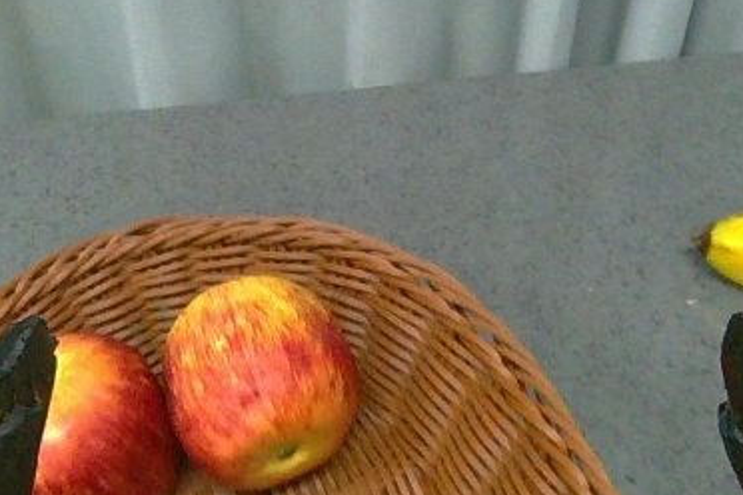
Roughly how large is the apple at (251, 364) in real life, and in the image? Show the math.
Real span ≈ 7.0 cm
Opposite edges: (218, 286), (299, 475)
Apparent span = √((299 - 218)² + (475 - 286)²) = 206 px
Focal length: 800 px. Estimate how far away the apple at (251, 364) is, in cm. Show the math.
Depth = focal length · real span / apparent span = 800 · 7.0 / 206 = 27.2 cm
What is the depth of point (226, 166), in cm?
47.9
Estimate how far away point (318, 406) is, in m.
0.27
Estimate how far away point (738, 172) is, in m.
0.46
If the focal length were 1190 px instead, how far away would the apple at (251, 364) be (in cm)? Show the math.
Depth = focal length · real span / apparent span = 1190 · 7.0 / 206 = 40.4 cm
